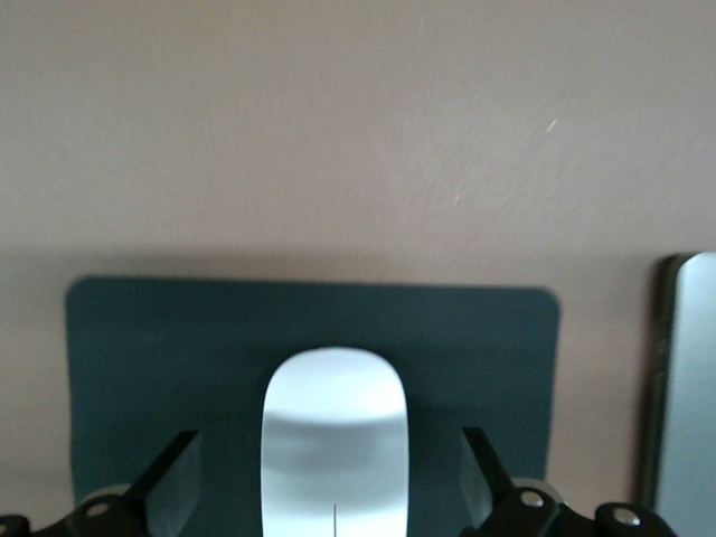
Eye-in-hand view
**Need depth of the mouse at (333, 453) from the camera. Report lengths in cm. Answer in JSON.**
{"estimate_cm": 17.4}

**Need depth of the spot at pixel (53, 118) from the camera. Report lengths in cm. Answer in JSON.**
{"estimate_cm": 16.2}

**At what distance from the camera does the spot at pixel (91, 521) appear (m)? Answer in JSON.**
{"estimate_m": 0.099}

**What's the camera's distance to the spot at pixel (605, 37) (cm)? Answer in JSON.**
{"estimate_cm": 16.9}

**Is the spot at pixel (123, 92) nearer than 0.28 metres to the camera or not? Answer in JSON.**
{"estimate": true}

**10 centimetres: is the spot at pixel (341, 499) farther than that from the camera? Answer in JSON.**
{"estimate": true}

